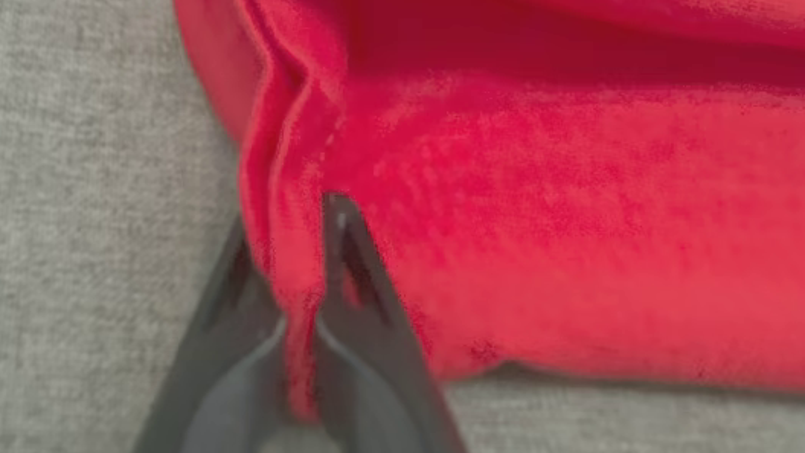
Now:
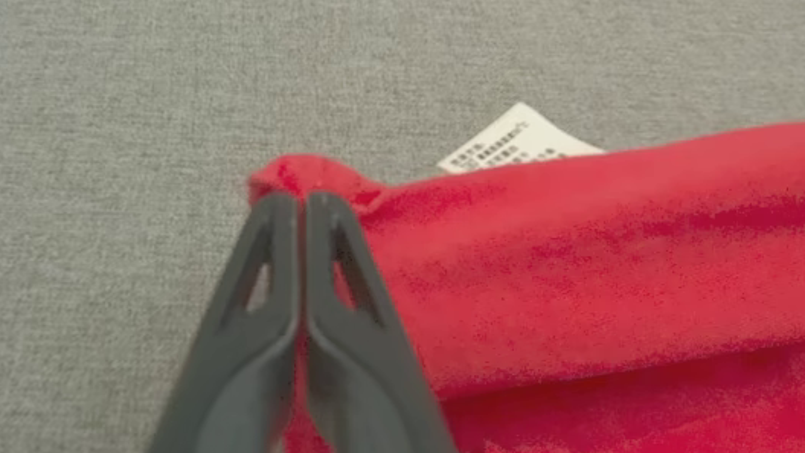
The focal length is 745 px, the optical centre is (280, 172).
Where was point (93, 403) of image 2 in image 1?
out of view
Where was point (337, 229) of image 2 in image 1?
on the gripper
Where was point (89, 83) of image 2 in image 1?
out of view
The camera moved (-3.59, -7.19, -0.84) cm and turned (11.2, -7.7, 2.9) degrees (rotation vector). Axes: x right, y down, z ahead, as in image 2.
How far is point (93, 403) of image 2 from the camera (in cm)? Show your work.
In image 1: out of view, so can't triangulate
Estimated depth ≈ 14.4 cm
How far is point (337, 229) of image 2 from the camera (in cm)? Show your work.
In image 1: it moves with the camera, so can't triangulate
Estimated depth ≈ 9.6 cm
